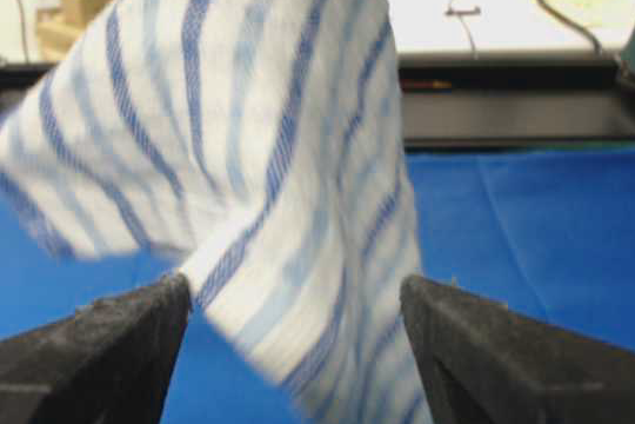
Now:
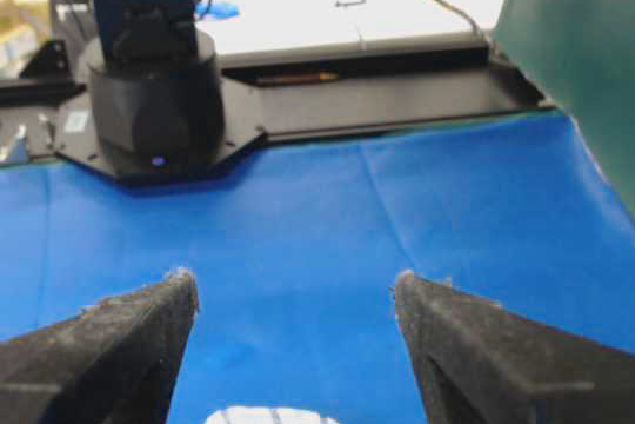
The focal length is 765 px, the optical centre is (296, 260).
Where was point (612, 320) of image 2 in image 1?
out of view
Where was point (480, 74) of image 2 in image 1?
[605, 96]
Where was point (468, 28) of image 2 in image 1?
[588, 46]
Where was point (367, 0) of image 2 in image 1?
[482, 10]
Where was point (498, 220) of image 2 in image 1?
[628, 254]
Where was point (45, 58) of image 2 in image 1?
hidden
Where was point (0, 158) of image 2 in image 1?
hidden
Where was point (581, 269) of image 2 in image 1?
out of view
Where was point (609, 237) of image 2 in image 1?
out of view
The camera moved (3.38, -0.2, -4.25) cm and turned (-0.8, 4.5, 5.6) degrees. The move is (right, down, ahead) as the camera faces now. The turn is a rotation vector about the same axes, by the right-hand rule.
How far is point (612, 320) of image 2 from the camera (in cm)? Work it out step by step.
Match in image 1: out of view, so can't triangulate
Depth by eye ≈ 54.2 cm
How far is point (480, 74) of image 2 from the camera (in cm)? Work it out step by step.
Match in image 1: (605, 96)
Lens distortion: small
Without the rotation = (605, 96) rotated by (0.8, -4.5, -5.6) degrees = (521, 64)
Shift in x = 521 − 480 = 41 px
Pixels from centre = 521 − 296 = 225 px
Depth = (focal length × move right − pixels from centre × move ahead) / shift = (765 × 3.38 − 225 × (-4.25)) / 41 = (2585.7 − (-956.25)) / 41 = 3541.95 / 41 = 86.4 cm
